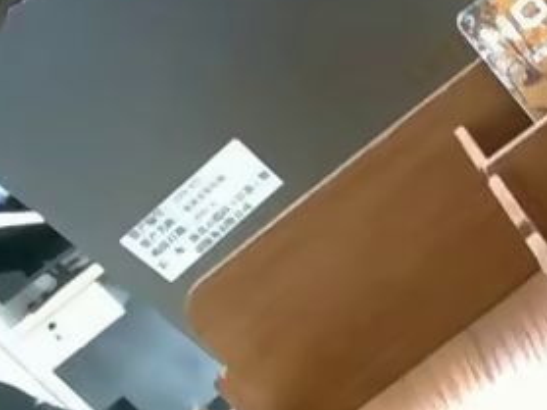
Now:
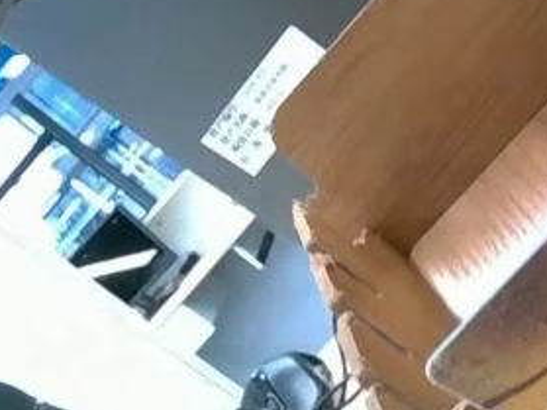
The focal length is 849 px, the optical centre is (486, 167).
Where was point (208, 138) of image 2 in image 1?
[128, 239]
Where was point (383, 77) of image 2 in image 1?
[313, 268]
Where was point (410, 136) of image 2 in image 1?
[332, 331]
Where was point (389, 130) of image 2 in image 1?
[310, 322]
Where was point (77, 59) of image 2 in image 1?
out of view
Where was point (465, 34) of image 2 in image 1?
[406, 238]
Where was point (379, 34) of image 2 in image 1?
[316, 225]
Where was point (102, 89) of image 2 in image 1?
[21, 178]
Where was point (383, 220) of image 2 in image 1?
out of view
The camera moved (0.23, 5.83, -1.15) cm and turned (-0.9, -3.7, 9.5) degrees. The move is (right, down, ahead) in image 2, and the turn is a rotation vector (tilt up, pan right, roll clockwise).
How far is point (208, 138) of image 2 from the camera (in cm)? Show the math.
Same point in image 1: (128, 239)
Lens distortion: small
Corrected for the turn = (128, 239) rotated by (0.9, 3.7, -9.5) degrees = (206, 276)
Parallax in y = 276 - 138 = 138 px
Pixels from centre = 276 - 167 = 109 px
Depth = (focal length × move down - pixels from centre × move ahead) / parallax = (849 × 5.83 - 109 × (-1.15)) / 138 = (4949.67 - (-125.35)) / 138 = 5075.02 / 138 = 36.8 cm
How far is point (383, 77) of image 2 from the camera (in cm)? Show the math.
Same point in image 1: (313, 268)
Lens distortion: small
Corrected for the turn = (313, 268) rotated by (0.9, 3.7, -9.5) degrees = (387, 276)
Parallax in y = 276 - 77 = 199 px
Pixels from centre = 276 - 167 = 109 px
Depth = (focal length × move down - pixels from centre × move ahead) / parallax = (849 × 5.83 - 109 × (-1.15)) / 199 = (4949.67 - (-125.35)) / 199 = 5075.02 / 199 = 25.5 cm
